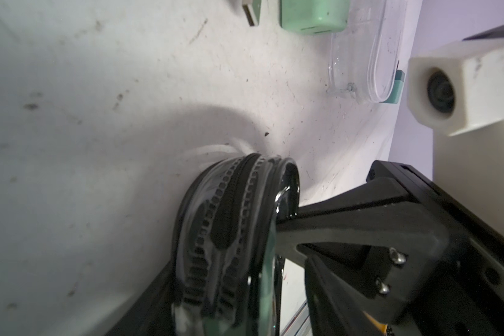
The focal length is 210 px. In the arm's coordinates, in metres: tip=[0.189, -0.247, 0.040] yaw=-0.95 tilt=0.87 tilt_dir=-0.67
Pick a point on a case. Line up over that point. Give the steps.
Case: pixel (232, 233)
Going straight down, the gripper lands at: (212, 241)
Offset right in the image ≈ -0.015 m (measured parallel to the ground, though from here the point appears right of the landing spot)
Offset up in the image ≈ 0.028 m
Image right, in the arm's axes = (cos(yaw), sin(yaw)) = (cos(-0.95), sin(-0.95)) = (0.582, -0.813)
Image up, in the arm's axes = (-sin(yaw), cos(yaw)) = (0.813, 0.582)
Move = offset right × image right + offset up × image up = -0.015 × (0.582, -0.813) + 0.028 × (0.813, 0.582) = (0.014, 0.028) m
New position = tip + move = (0.189, -0.247) + (0.014, 0.028) = (0.203, -0.219) m
Distance to move = √(0.014² + 0.028²) = 0.031 m
Lined up to begin with (within 0.02 m)? 0.031 ≥ 0.02, so no
